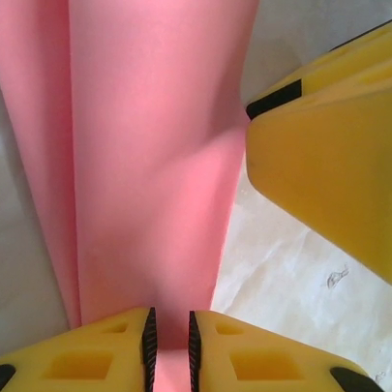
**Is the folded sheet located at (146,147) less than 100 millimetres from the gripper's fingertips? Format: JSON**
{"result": true}

